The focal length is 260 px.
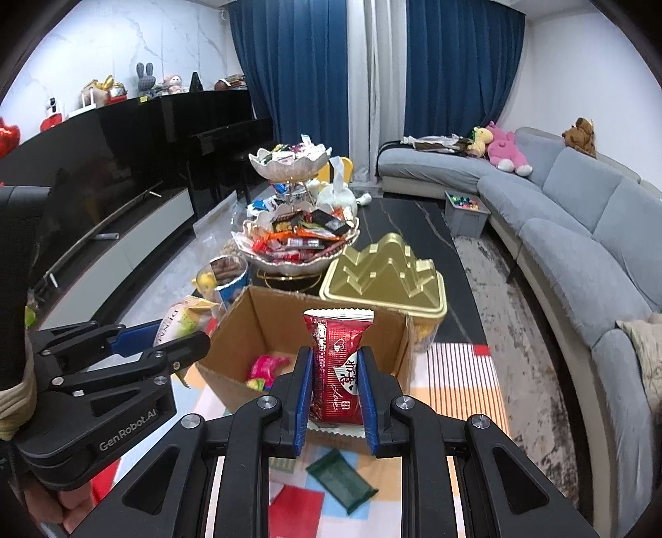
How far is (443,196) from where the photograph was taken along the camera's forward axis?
166.7cm

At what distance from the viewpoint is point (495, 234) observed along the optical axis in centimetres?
156.5

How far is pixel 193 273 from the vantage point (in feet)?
4.371

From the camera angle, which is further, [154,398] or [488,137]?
[488,137]

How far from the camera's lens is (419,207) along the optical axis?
0.930 m

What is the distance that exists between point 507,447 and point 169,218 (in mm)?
1738

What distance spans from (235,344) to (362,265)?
22.3cm

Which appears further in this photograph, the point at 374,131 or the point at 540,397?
the point at 374,131

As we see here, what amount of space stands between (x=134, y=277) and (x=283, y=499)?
1.400 metres

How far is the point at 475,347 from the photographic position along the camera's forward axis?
0.432 m

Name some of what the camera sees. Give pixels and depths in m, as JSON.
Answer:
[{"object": "red snack packet", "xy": [336, 373], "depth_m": 0.112}, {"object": "pink packet", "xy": [265, 368], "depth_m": 0.365}, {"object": "green packet", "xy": [341, 480], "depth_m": 0.265}]

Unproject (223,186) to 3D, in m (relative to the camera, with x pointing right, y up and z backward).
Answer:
(-0.949, 0.837, -1.913)

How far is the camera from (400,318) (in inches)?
12.33

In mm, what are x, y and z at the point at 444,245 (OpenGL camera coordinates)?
(333, 120, -718)

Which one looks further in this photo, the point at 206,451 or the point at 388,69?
the point at 388,69

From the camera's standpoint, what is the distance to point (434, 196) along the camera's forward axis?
66.40 inches

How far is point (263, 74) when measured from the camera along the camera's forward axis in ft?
6.042

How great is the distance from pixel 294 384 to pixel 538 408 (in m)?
1.027
